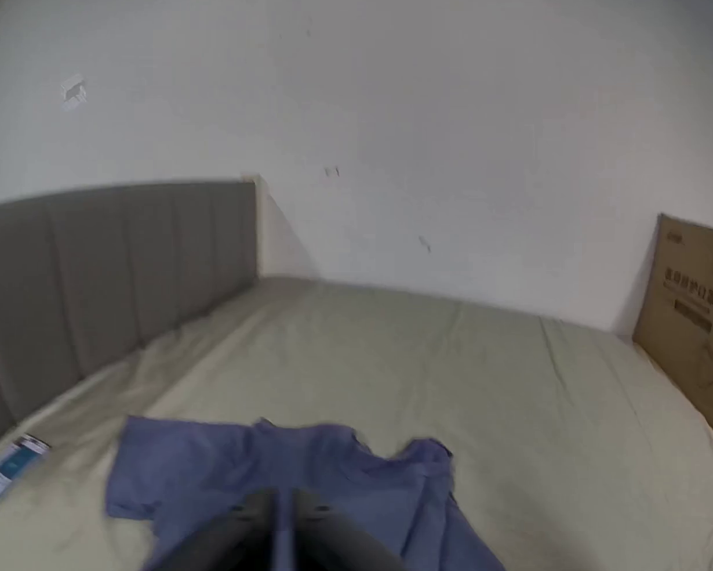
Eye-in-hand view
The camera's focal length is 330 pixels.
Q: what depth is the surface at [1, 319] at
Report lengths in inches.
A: That's 10.5 in.
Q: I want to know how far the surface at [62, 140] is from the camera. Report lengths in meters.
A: The depth is 1.202 m.
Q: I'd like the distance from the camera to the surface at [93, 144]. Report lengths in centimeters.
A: I'd say 118.5 cm.
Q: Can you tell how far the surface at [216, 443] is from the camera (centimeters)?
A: It's roughly 35.0 cm from the lens.
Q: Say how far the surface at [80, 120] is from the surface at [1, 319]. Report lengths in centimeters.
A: Approximately 156.0 cm.
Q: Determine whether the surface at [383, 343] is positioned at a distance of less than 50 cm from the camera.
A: No.
